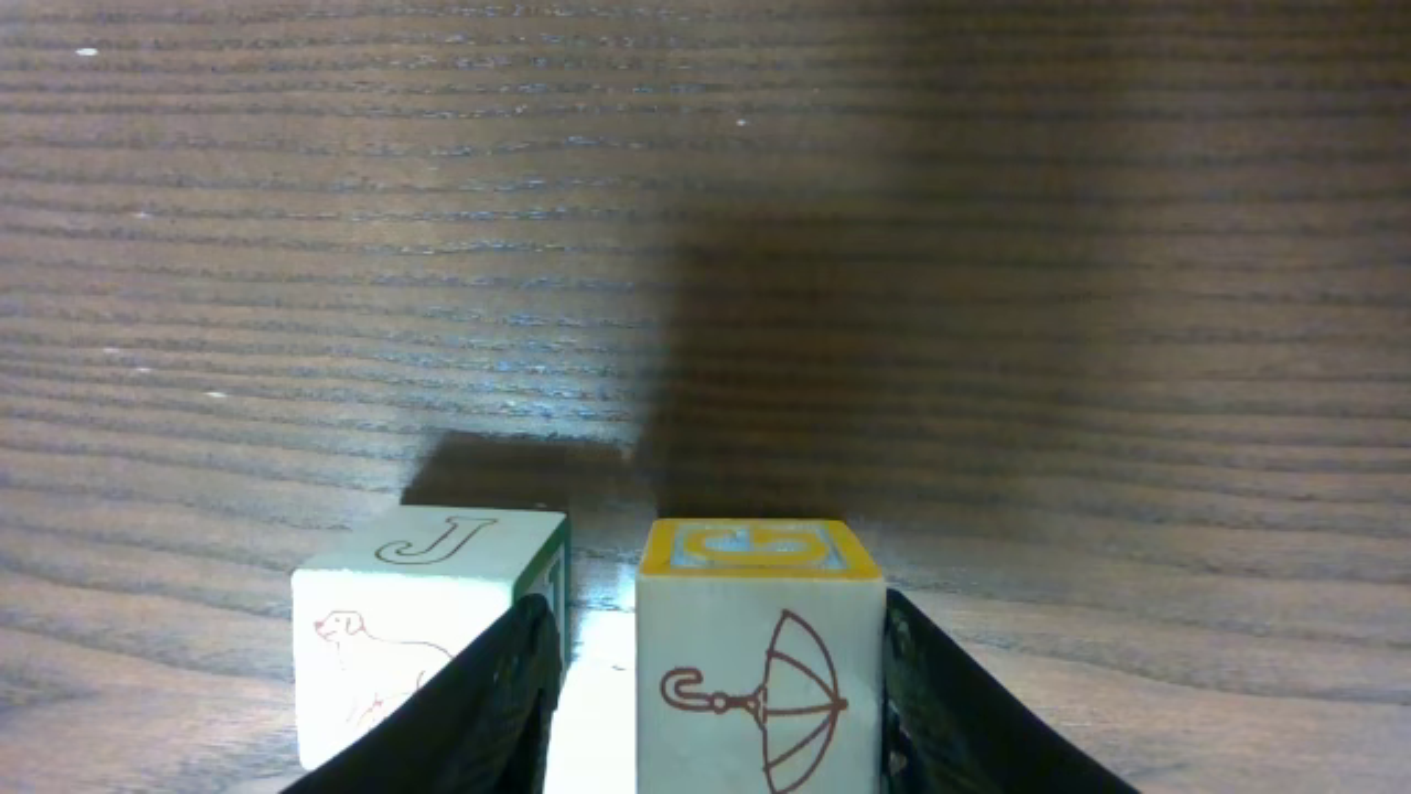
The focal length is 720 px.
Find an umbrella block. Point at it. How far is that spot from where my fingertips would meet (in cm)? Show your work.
Where the fingertips would meet: pixel (697, 656), depth ≈ 9.5 cm
Umbrella block: pixel (761, 592), depth ≈ 8.3 cm
Ahead = object depth - fingertip depth = 8.3 - 9.5 = -1.2 cm
Right of the fingertips ≈ 0.7 cm
Down from the fingertips ≈ -1.2 cm
Total distance = sqrt(ahead^2 + right^2 + down^2) = sqrt((-1.2)^2 + 0.7^2 + (-1.2)^2) = 1.8 cm
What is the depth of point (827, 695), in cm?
8.3
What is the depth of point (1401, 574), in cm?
11.2
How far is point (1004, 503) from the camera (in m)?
0.114
